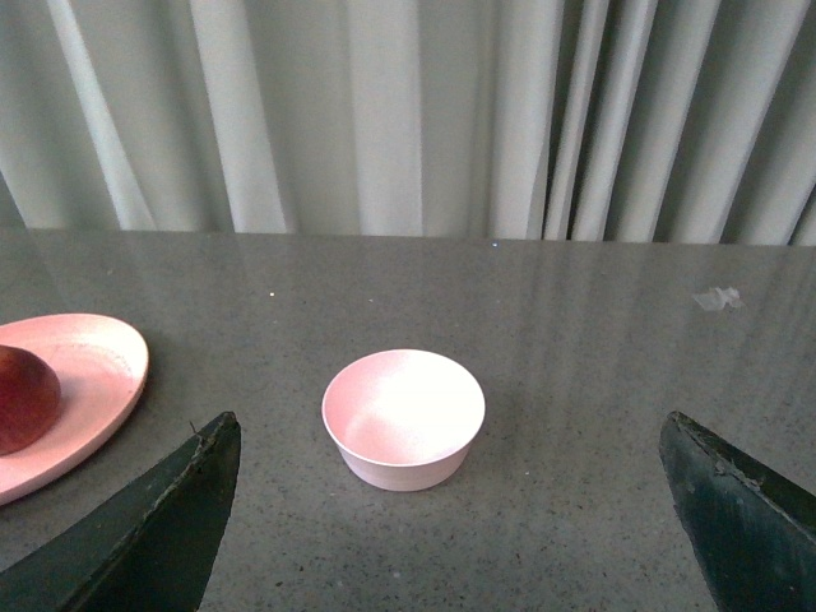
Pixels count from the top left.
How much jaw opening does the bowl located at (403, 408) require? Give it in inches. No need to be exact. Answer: 4
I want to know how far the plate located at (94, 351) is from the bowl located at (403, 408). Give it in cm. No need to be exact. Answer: 30
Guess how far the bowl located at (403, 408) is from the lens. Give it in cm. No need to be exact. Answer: 40
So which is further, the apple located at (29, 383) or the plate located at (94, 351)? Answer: plate
